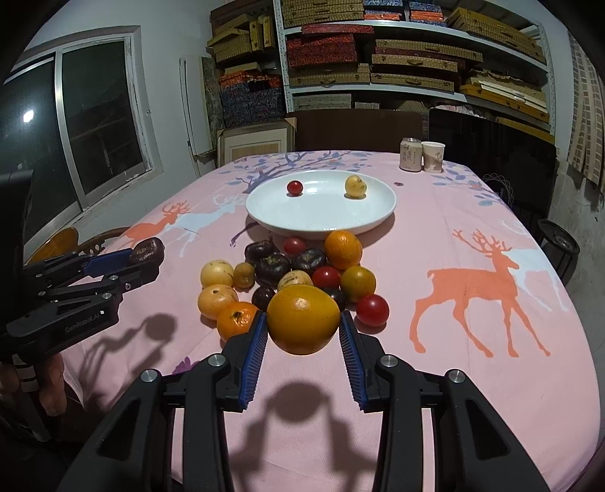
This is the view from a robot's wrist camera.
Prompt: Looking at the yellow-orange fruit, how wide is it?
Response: 36 mm

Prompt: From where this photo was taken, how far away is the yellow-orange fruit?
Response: 108 mm

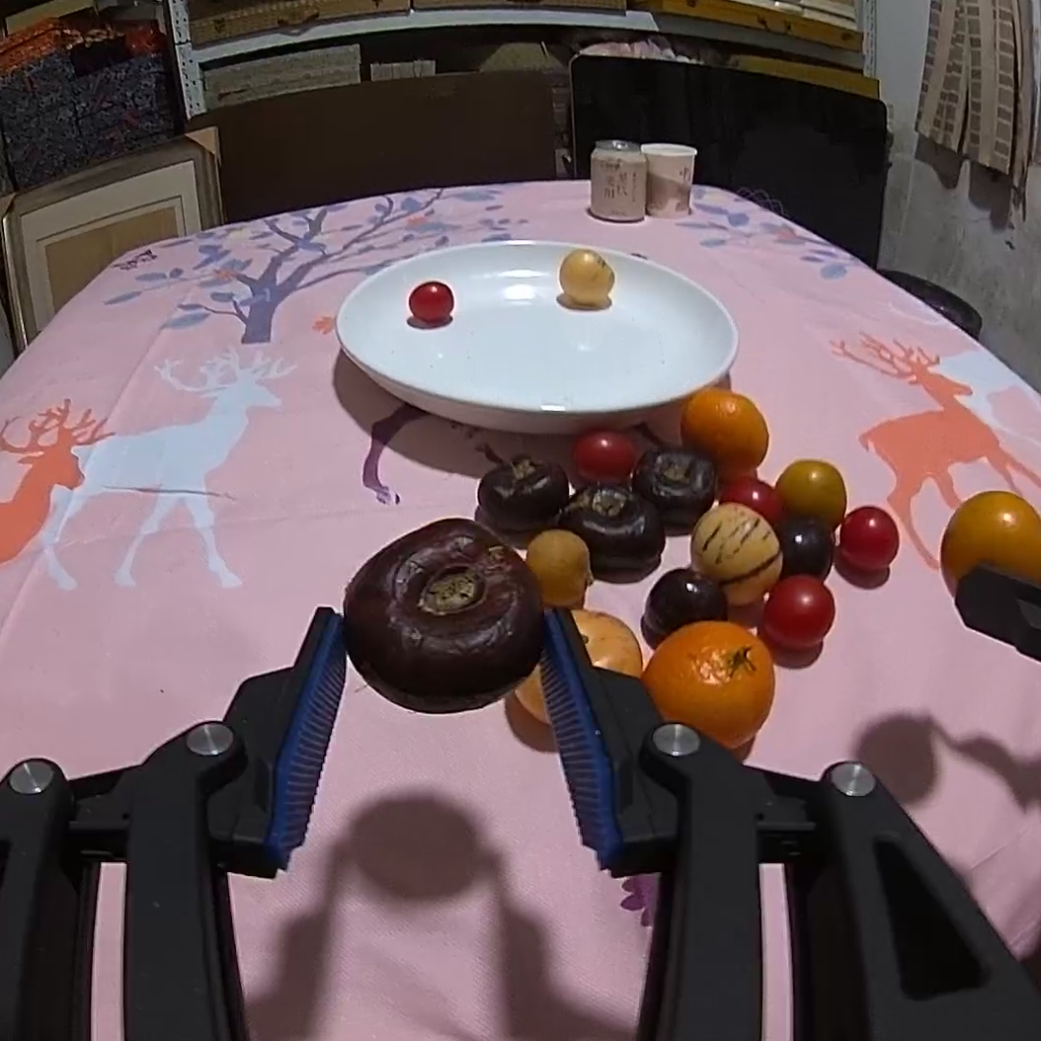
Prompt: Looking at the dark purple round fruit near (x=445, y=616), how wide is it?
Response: 40 mm

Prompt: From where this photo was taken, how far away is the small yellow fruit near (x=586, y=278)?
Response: 417 mm

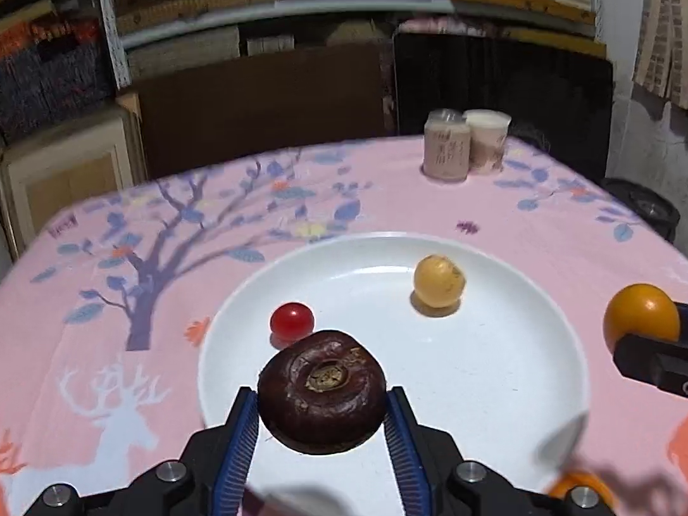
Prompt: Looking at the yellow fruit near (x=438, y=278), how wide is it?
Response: 41 mm

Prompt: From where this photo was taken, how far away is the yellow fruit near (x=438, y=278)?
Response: 282 mm

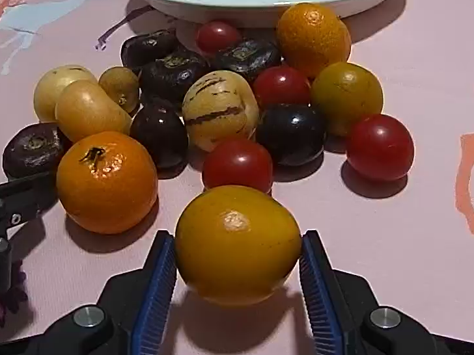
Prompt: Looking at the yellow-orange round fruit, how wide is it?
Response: 36 mm

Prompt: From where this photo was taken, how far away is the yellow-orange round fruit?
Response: 106 mm

